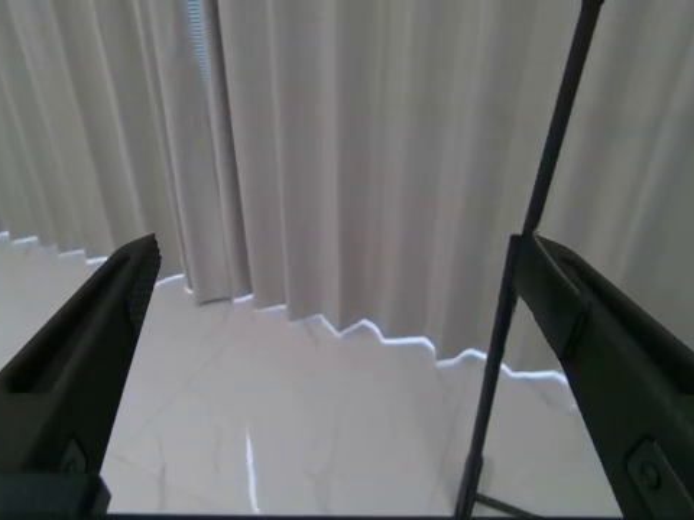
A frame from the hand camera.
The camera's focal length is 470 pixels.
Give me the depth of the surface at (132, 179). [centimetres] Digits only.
181.1
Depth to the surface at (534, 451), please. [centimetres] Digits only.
132.2
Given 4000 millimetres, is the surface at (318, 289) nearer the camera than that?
Yes.
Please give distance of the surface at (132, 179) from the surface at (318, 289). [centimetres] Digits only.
87.5
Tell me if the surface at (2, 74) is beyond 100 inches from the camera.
No.
